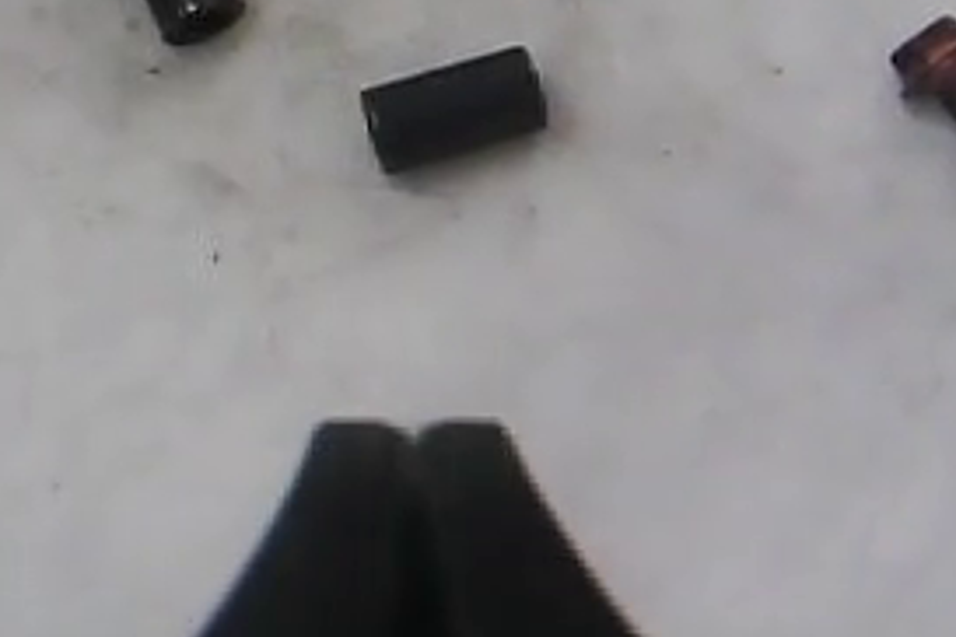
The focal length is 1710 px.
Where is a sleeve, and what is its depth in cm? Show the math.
Pixel: (453, 106)
Edges: (368, 136), (540, 86)
Size in the image = sqrt((540 - 368)^2 + (136 - 86)^2) = 179 px
True size ≈ 3.5 cm
Distance from the camera = focal length * true size / size in the image = 1710 * 3.5 / 179 = 33.4 cm
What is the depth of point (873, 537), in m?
0.322
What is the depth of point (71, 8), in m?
0.357
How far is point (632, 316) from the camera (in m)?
0.336
